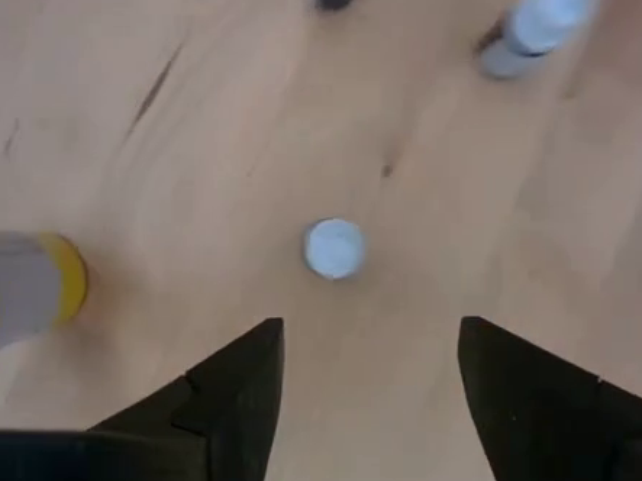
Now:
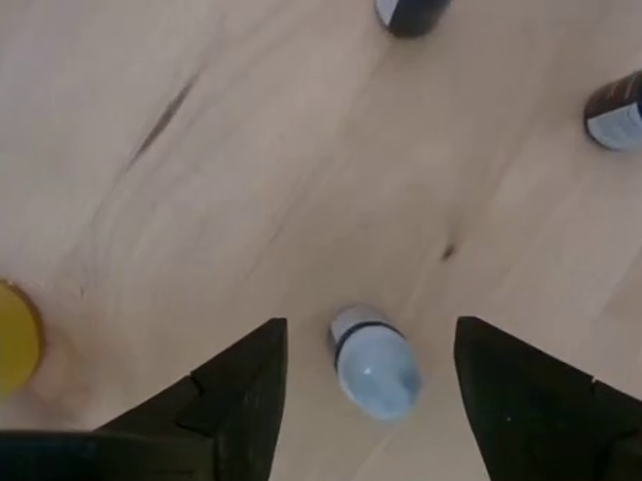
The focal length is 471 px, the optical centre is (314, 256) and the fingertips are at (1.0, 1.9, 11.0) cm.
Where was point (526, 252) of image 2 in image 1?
[446, 167]
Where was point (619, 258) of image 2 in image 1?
[517, 166]
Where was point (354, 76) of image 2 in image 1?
[294, 45]
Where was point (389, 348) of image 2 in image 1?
[351, 246]
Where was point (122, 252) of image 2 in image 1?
[132, 197]
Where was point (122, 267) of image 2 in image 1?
[134, 208]
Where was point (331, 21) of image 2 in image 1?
[270, 5]
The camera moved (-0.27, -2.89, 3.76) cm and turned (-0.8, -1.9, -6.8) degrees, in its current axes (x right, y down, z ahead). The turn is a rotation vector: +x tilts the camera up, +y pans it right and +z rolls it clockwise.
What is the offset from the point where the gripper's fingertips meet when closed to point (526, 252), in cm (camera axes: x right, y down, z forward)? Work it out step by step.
Match in image 1: (446, 167)
Lens distortion: small
Corrected for the turn = (446, 167) rotated by (0.8, 1.9, 6.8) degrees = (474, 177)
Shift in y = 177 - 252 = -75 px
Pixels from centre = 177 - 256 = -79 px
Depth = (focal length × move down - pixels from centre × move ahead) / shift = (471 × (-2.89) - (-79) × 3.76) / (-75) = (-1361.19 - (-297.04)) / (-75) = -1064.15 / (-75) = 14.2 cm
Right of the camera = (x - centre x) × depth / focal length = (526 - 314) × 14.2 / 471 = 6.4 cm
Down from the camera = (y - centre y) × depth / focal length = (252 - 256) × 14.2 / 471 = -0.1 cm
Offset = (right, down, depth) - fingertips = (6.4, -0.1, 14.2) - (1.0, 1.9, 11.0) = (5.4, -2.0, 3.2) cm
Between the fingers? no
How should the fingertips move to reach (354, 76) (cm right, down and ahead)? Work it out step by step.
Match in image 1: (294, 45)
Lens distortion: small
Corrected for the turn = (294, 45) rotated by (0.8, 1.9, 6.8) degrees = (335, 37)
Shift in y = 37 - 76 = -39 px
Pixels from centre = 37 - 256 = -219 px
Depth = (focal length × move down - pixels from centre × move ahead) / shift = (471 × (-2.89) - (-219) × 3.76) / (-39) = (-1361.19 - (-823.44)) / (-39) = -537.75 / (-39) = 13.8 cm
Right of the camera = (x - centre x) × depth / focal length = (354 - 314) × 13.8 / 471 = 1.2 cm
Down from the camera = (y - centre y) × depth / focal length = (76 - 256) × 13.8 / 471 = -5.3 cm
Offset = (right, down, depth) - fingertips = (1.2, -5.3, 13.8) - (1.0, 1.9, 11.0) = (0.2, -7.2, 2.8) cm
Between the fingers? no
